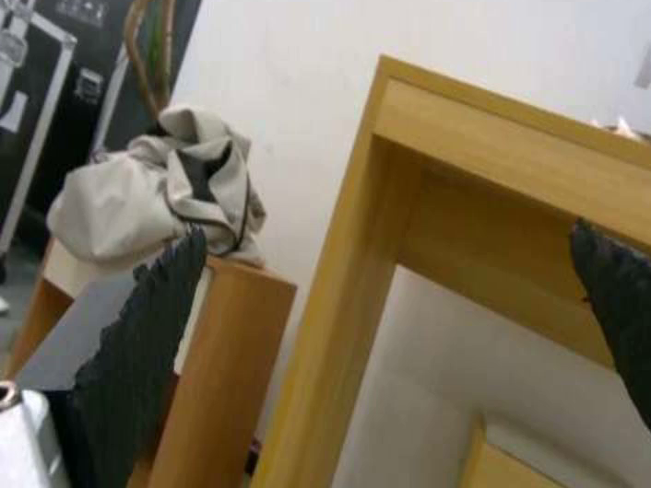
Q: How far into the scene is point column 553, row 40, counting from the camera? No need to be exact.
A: Roughly 115 cm
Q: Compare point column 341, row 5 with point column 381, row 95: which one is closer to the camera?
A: Point column 381, row 95
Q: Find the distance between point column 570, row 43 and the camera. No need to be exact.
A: Roughly 113 cm
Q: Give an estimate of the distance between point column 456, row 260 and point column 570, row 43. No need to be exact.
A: Roughly 55 cm
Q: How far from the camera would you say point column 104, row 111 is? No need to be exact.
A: Roughly 213 cm
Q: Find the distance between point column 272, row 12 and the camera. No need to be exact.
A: Roughly 147 cm
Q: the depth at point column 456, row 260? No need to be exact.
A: Roughly 103 cm
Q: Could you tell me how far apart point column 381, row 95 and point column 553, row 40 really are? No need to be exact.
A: Roughly 70 cm
